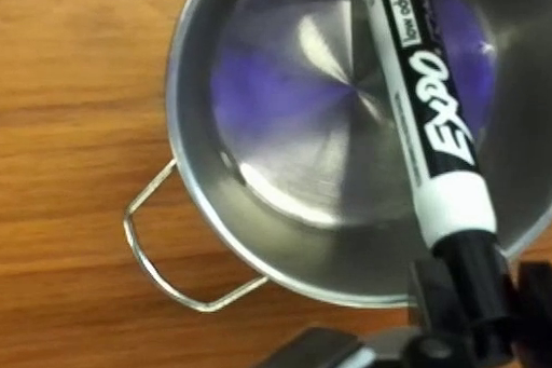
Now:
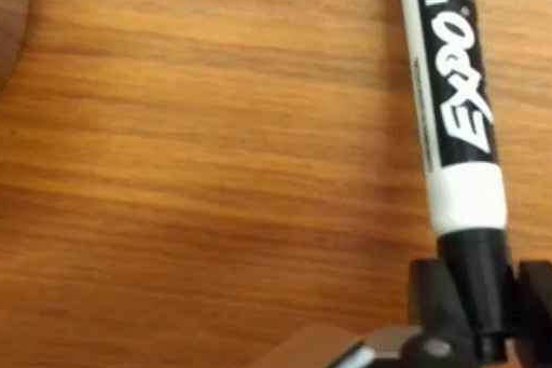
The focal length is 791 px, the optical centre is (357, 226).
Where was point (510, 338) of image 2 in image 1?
on the gripper
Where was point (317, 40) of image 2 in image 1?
out of view
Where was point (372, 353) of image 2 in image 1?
on the gripper
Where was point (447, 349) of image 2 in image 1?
on the gripper
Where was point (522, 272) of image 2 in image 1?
on the gripper
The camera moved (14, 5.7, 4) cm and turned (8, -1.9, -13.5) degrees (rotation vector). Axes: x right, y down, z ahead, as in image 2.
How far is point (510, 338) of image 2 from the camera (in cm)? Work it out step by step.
Same point in image 1: it moves with the camera, so can't triangulate
Estimated depth ≈ 16.1 cm
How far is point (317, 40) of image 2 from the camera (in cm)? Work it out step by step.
Same point in image 1: out of view, so can't triangulate
Estimated depth ≈ 21.0 cm
